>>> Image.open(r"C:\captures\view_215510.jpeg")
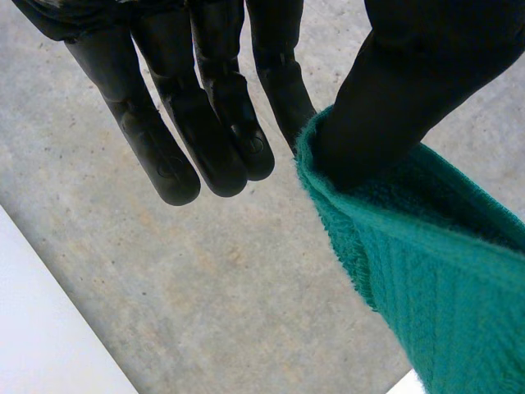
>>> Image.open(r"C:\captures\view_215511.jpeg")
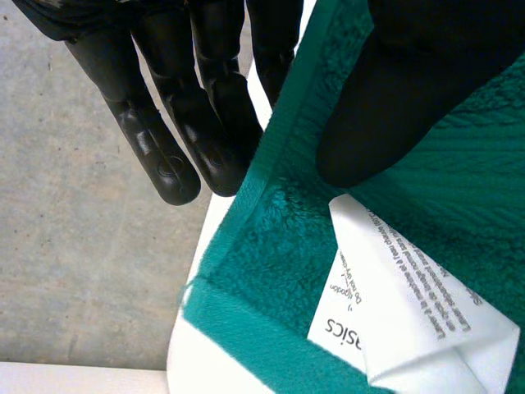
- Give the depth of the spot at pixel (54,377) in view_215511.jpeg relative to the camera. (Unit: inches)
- 16.5 inches.
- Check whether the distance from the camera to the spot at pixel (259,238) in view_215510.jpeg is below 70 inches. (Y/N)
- Y
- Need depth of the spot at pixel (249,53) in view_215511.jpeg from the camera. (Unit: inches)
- About 20.3 inches from the camera.
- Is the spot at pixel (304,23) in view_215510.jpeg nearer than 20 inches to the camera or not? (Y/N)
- N
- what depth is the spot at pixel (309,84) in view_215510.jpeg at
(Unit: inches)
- 28.7 inches.
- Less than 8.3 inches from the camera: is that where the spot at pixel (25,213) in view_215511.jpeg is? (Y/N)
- N
